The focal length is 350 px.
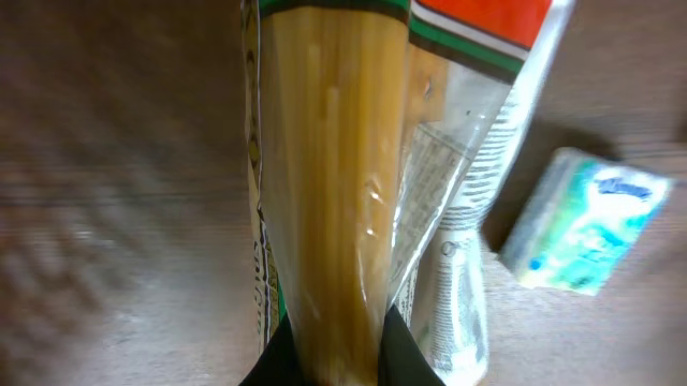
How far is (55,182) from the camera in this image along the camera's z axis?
0.576ft

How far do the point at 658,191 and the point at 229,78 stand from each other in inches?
8.24

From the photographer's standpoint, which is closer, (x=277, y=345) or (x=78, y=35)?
(x=277, y=345)

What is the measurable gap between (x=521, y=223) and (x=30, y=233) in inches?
10.48

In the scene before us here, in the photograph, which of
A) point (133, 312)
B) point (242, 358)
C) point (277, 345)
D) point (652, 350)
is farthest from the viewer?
point (652, 350)

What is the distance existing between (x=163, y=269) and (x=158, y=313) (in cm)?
3.4

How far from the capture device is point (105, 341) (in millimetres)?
221

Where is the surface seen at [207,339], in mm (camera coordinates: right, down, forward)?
(-89, 95, 225)

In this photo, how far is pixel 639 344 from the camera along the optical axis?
0.253 meters

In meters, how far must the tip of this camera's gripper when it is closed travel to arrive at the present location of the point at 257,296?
0.132

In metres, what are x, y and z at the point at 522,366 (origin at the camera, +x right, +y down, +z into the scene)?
(0.131, 0.127, 0.255)

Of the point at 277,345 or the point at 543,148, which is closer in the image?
the point at 277,345

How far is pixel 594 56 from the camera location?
16.7 centimetres

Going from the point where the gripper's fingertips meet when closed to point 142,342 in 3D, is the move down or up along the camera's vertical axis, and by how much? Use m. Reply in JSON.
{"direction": "down", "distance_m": 0.062}

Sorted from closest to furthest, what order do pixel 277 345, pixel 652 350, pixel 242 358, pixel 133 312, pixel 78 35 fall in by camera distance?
pixel 277 345 → pixel 78 35 → pixel 133 312 → pixel 242 358 → pixel 652 350

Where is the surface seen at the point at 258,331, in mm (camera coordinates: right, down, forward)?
(-56, 89, 225)

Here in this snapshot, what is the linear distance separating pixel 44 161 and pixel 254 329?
0.148 m

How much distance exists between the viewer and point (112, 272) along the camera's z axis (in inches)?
7.86

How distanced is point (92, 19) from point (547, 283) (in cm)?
25.1

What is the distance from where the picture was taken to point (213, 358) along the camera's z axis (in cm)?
23.2

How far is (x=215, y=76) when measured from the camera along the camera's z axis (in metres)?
0.159

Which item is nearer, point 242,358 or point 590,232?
point 590,232

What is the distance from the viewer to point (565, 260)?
0.179 meters

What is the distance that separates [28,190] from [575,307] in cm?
33.3

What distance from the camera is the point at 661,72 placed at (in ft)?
0.565

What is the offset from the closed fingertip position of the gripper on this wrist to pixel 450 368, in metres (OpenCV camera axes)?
(0.051, 0.049, 0.069)

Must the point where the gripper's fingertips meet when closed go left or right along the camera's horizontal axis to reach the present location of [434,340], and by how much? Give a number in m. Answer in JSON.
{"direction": "right", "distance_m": 0.044}
